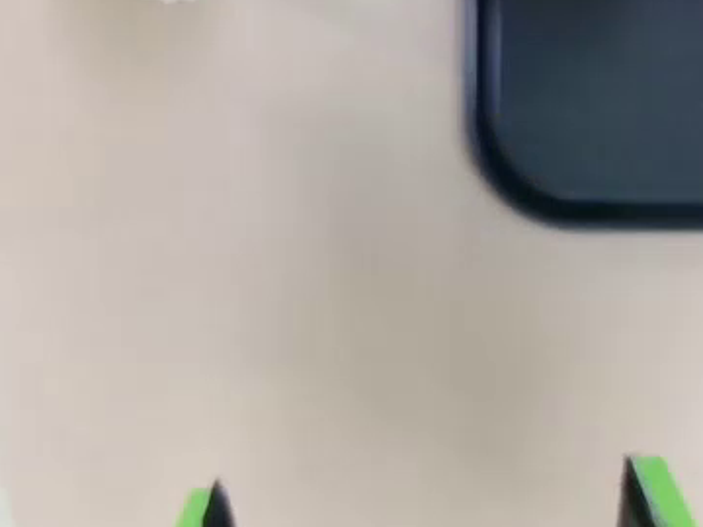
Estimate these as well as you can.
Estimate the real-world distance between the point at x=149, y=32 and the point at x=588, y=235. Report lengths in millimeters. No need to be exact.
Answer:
approximately 240 mm
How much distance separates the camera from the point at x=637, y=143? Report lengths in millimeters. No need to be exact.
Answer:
approximately 322 mm
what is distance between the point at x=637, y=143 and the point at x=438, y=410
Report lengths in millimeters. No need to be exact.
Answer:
approximately 172 mm
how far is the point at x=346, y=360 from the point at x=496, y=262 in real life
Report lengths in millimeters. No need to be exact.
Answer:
approximately 93 mm
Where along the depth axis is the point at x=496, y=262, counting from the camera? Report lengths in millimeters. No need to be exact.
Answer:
approximately 348 mm
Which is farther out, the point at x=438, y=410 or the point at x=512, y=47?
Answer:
the point at x=438, y=410
